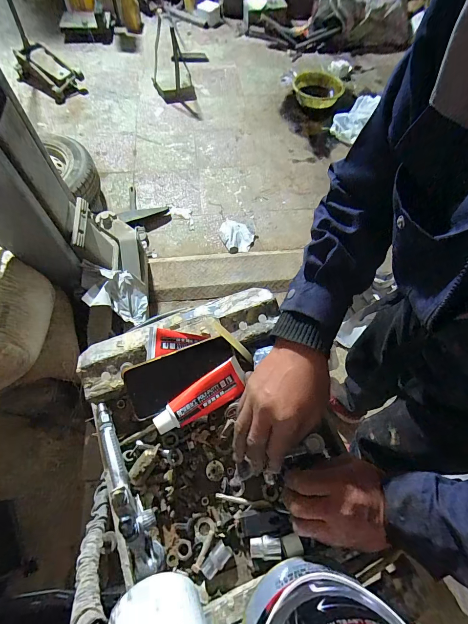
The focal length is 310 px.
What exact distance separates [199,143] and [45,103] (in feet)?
3.734

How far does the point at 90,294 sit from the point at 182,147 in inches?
53.42

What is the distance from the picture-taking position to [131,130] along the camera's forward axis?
7.016 ft

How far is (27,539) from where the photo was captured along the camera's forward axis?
3.420 ft

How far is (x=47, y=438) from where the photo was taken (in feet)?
4.054

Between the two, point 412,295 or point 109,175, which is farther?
point 109,175

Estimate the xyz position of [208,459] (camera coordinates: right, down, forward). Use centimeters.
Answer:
(-3.7, 21.2, 44.1)

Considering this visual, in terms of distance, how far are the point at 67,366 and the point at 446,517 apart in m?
1.140

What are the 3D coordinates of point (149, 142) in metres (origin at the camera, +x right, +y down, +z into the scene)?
(-0.563, -1.131, 2.058)

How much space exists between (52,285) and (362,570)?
1.244 m

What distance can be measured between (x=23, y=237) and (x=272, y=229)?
1.166m

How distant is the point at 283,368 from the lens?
1.188 ft

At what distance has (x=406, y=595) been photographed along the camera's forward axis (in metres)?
0.372

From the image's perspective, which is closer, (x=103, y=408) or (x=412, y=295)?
(x=412, y=295)

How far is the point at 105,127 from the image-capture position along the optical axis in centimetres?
217.3

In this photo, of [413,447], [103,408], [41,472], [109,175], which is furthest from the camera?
[109,175]

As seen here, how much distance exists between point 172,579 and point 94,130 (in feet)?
8.474

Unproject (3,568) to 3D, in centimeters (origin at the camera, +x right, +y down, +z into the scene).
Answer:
(-73.5, 81.6, 98.1)

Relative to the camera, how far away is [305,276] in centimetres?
38.7

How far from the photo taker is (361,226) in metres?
0.366

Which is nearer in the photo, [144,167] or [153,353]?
[153,353]

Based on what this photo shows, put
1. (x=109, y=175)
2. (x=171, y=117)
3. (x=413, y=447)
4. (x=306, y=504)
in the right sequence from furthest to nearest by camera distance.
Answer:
(x=171, y=117) → (x=109, y=175) → (x=413, y=447) → (x=306, y=504)

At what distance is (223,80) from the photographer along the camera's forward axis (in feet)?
7.475
